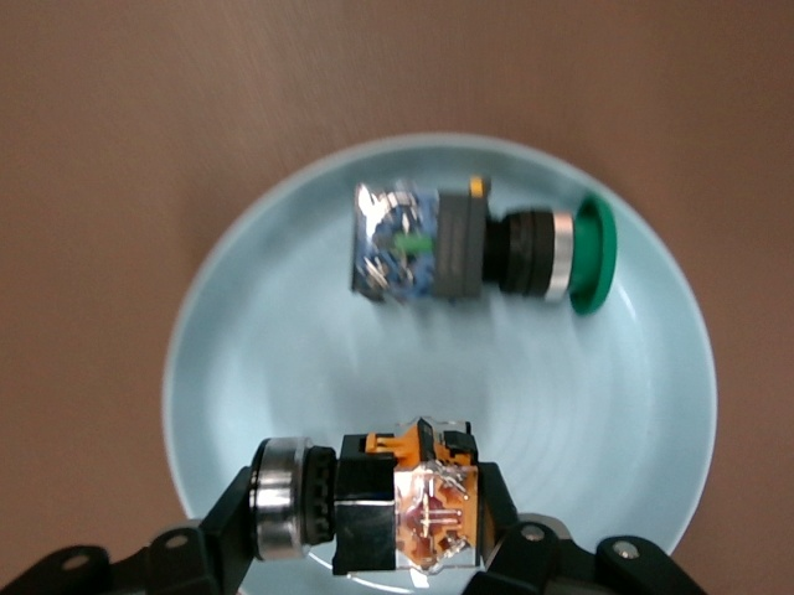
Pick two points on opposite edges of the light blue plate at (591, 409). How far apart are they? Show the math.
Physical size ≈ 17.6 cm
Edges: (181, 313), (711, 358)
Size in the image = sqrt((711 - 181)^2 + (358 - 313)^2) = 532 px
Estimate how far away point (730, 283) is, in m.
0.175
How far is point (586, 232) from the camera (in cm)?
14.6
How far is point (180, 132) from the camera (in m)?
0.172
